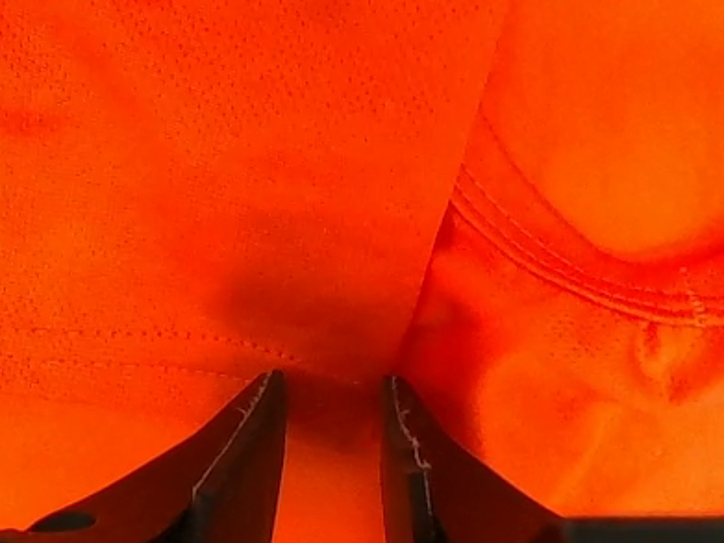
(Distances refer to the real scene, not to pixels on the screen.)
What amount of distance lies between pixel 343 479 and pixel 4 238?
0.08 metres

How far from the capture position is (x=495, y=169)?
0.430ft

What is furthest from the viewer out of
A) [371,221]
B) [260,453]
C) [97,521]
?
[371,221]

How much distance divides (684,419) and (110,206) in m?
0.12

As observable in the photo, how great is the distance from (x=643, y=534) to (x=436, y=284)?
0.349ft

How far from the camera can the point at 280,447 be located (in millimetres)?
138

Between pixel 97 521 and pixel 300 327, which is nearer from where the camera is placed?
pixel 97 521

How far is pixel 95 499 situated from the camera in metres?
0.08

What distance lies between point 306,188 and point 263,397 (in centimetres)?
3.8

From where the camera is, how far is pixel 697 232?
0.13 m

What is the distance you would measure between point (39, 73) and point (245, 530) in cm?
8.5

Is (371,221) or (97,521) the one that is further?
(371,221)

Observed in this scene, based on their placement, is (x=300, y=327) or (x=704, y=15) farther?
(x=300, y=327)

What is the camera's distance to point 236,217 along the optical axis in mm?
134

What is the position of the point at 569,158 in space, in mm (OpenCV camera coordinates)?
(37, -20, 130)

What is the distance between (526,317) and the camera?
0.448 ft

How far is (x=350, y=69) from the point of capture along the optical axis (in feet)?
0.41

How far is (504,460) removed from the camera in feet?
0.48

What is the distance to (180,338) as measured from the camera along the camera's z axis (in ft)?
0.47

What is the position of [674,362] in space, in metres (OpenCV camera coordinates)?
(0.060, 0.017, 0.137)

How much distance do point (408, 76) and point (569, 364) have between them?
0.06 meters

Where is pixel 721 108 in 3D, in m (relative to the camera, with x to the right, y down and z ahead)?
(0.062, -0.028, 0.126)

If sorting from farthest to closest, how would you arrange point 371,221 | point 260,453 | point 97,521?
point 371,221 → point 260,453 → point 97,521
